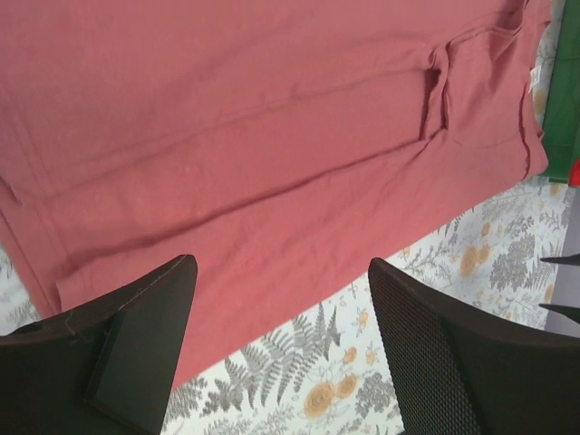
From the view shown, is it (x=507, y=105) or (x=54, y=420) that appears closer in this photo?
(x=54, y=420)

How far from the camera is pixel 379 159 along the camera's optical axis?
34.3 cm

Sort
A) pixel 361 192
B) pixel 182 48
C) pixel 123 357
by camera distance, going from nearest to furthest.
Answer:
pixel 123 357, pixel 182 48, pixel 361 192

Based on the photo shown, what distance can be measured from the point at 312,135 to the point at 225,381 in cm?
22.1

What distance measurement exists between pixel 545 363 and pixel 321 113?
0.274 m

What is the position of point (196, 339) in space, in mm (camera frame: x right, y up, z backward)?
(-67, -92, -275)

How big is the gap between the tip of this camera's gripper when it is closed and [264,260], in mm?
147

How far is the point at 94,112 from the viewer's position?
20.4cm

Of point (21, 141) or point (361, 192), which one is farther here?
point (361, 192)

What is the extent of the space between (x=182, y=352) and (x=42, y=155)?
6.58 inches

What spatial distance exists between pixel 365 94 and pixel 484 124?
0.205 metres

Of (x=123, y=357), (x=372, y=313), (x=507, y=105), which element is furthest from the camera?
(x=507, y=105)

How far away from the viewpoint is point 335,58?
11.40 inches

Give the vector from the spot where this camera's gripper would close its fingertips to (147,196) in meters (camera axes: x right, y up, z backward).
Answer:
(-0.088, 0.034, -0.084)

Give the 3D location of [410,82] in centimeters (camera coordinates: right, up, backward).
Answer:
(12.7, 13.8, -35.4)

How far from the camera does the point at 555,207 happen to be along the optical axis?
0.648 meters

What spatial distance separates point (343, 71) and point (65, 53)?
0.667 ft

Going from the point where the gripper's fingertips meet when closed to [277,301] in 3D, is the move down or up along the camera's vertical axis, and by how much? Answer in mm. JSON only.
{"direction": "down", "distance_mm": 52}

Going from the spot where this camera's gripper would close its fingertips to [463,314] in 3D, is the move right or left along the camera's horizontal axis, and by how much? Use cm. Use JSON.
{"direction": "right", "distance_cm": 4.5}

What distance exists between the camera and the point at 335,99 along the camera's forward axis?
0.305 meters

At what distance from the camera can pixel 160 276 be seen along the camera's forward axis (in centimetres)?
11.5

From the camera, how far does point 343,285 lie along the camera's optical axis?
0.350 metres

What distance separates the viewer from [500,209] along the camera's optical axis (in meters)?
0.525

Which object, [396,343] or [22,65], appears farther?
[22,65]

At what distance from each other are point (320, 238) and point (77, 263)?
7.59 inches

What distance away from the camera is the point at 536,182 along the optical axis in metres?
0.578

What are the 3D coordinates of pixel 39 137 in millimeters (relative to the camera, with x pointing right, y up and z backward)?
(-131, 45, -189)
